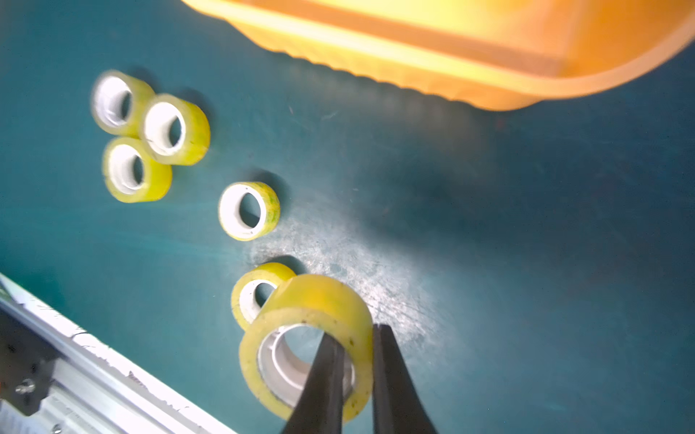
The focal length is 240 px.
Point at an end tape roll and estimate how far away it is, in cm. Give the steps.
Position in the image: (124, 149)
Endpoints: (137, 139), (137, 201)
Size in pixels = 201 - 139 = 62 px
Actual size ~ 4.5 cm
Distance = focal length * actual size / size in pixels = 240 * 4.5 / 62 = 17.4 cm
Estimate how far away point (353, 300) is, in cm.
9.3
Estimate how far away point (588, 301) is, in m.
0.150
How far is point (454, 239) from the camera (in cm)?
16.2
